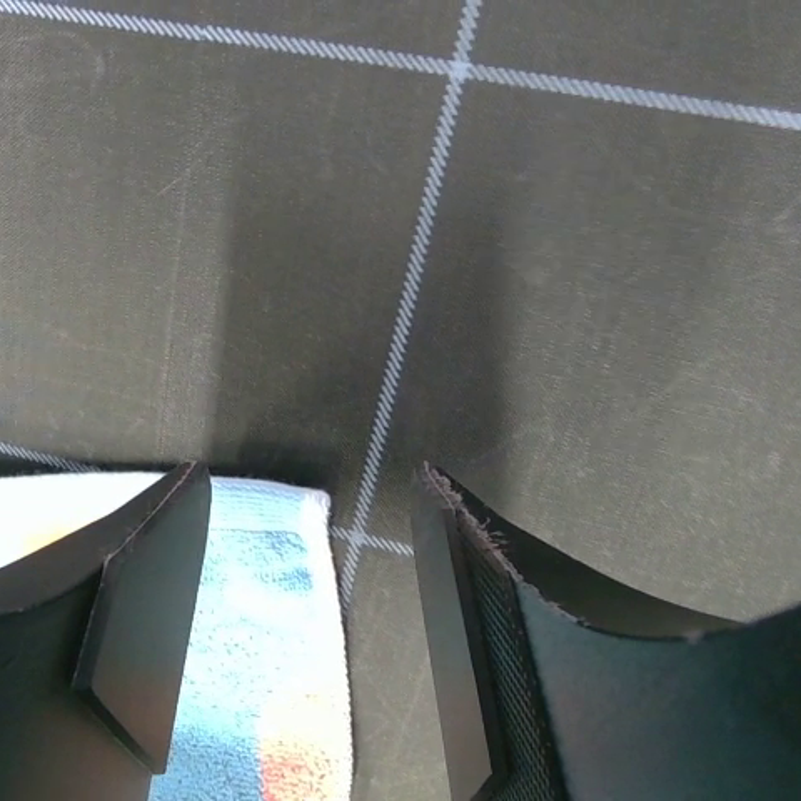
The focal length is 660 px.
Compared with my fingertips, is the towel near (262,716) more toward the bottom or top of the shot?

Bottom.

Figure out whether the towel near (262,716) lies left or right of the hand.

Left.

